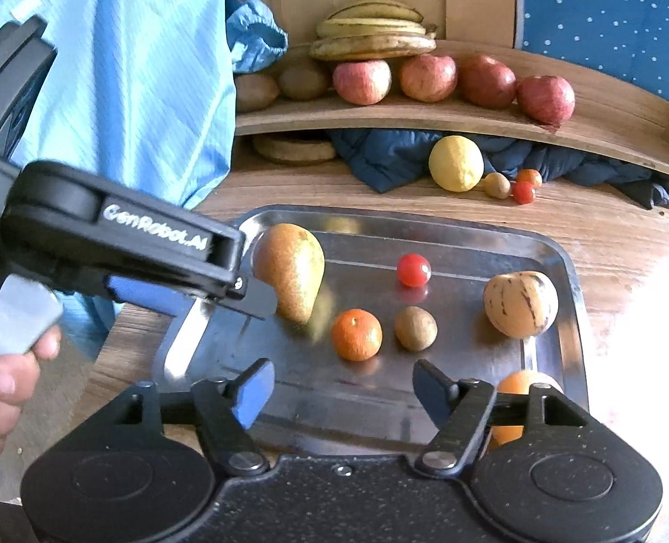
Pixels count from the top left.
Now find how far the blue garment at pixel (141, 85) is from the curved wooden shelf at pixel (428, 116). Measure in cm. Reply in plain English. The distance from the curved wooden shelf at pixel (428, 116) to the blue garment at pixel (141, 85) is 30.9 cm.
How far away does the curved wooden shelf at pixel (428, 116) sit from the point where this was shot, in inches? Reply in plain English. The depth of the curved wooden shelf at pixel (428, 116) is 12.3 in.
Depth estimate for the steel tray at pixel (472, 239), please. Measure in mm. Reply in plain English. Seen from the camera, the steel tray at pixel (472, 239) lies at a depth of 267 mm.
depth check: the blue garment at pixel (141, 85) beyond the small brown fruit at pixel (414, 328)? Yes
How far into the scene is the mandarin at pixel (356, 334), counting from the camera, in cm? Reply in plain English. The distance from the camera to the mandarin at pixel (356, 334) is 19.9 cm.
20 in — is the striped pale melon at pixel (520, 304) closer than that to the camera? Yes
